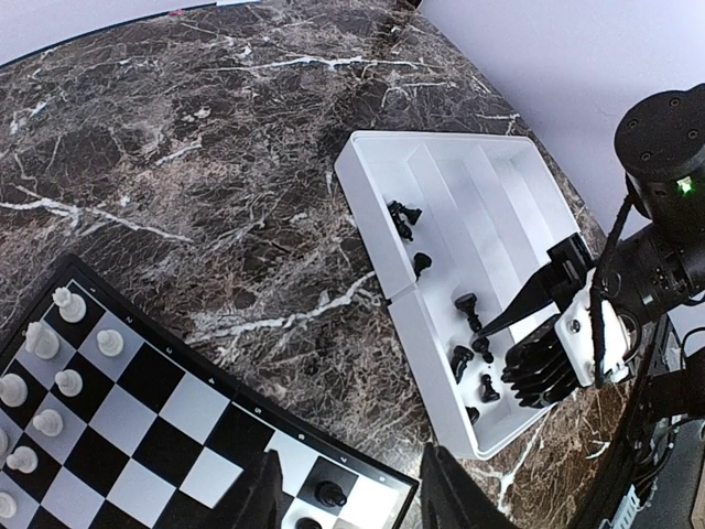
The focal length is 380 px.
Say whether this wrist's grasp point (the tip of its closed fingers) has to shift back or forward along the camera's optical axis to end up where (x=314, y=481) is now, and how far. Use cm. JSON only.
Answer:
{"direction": "forward", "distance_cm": 11.6}

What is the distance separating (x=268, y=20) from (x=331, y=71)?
111 millimetres

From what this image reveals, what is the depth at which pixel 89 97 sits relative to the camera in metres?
0.263

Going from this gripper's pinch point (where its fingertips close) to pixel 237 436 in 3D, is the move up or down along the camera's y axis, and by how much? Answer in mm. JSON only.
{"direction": "down", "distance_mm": 48}

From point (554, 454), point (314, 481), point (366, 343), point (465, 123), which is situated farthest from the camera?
point (465, 123)

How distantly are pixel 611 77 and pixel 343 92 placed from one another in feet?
1.398

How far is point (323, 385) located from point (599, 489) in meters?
0.353

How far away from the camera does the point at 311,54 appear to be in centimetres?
38.4

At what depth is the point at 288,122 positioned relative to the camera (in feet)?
1.084

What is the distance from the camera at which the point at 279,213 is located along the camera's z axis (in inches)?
11.47

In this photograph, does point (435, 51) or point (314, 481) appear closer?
point (314, 481)

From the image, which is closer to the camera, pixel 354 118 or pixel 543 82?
pixel 354 118

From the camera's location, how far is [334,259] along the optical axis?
294mm

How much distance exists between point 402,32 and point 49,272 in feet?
1.751

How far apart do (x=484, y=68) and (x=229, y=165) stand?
20.57 inches

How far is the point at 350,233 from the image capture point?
309 millimetres

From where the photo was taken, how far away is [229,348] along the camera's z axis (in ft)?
0.783

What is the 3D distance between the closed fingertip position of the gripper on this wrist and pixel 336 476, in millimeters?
146

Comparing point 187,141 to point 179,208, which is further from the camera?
point 187,141

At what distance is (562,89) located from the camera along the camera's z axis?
19.51 inches

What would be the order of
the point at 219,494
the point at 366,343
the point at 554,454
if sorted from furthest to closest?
the point at 554,454 > the point at 366,343 > the point at 219,494

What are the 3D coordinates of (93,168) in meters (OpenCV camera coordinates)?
(-0.195, -0.076, 0.244)

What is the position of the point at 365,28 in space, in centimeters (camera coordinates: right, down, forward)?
(3.0, -32.8, 45.1)

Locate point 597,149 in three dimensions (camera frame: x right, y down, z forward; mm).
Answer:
(411, -188, 496)

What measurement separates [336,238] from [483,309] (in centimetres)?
13.7

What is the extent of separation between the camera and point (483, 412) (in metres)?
0.285

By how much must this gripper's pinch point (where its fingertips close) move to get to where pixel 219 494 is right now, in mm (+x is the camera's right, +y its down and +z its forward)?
(-75, 79, 93)
